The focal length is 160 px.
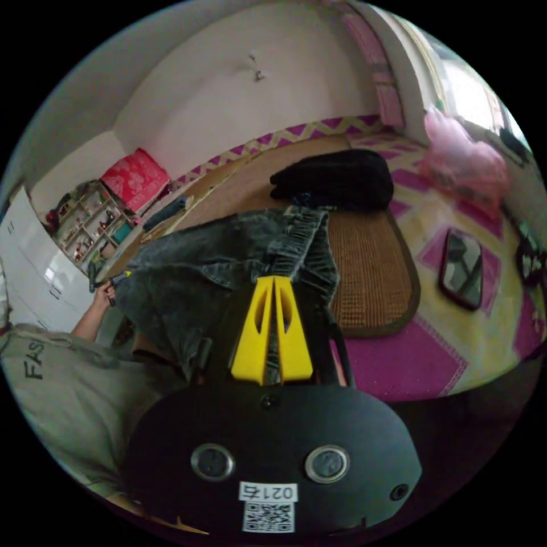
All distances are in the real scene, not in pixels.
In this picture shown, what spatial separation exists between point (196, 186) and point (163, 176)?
144.4cm

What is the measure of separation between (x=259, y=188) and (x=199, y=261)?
1.532 feet

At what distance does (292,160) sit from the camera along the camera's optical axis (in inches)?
34.36

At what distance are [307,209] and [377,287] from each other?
0.276m

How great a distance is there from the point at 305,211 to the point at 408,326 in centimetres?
35.6

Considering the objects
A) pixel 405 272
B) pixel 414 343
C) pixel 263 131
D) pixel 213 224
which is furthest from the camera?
pixel 263 131

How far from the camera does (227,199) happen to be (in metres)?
0.742

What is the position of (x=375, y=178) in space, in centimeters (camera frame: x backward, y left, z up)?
(-30.0, -23.9, 23.5)

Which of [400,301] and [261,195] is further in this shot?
[261,195]

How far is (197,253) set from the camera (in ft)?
1.591

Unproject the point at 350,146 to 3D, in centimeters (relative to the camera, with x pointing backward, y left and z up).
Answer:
(-81.0, -50.6, 88.0)

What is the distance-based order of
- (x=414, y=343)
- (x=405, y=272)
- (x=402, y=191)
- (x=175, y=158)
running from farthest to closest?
(x=175, y=158)
(x=402, y=191)
(x=405, y=272)
(x=414, y=343)

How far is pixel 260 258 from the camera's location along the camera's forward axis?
1.069 feet

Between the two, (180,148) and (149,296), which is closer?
(149,296)

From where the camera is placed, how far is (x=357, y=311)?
234 mm

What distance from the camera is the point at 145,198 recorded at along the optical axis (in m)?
1.955

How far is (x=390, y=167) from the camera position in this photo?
1.591 ft

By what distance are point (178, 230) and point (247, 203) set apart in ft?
1.344

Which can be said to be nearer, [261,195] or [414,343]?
[414,343]

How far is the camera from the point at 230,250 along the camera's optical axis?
0.411m

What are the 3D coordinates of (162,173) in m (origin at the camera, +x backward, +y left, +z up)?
(-2.054, 1.966, 1.802)

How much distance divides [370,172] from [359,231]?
153 mm

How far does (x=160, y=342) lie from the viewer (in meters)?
0.324
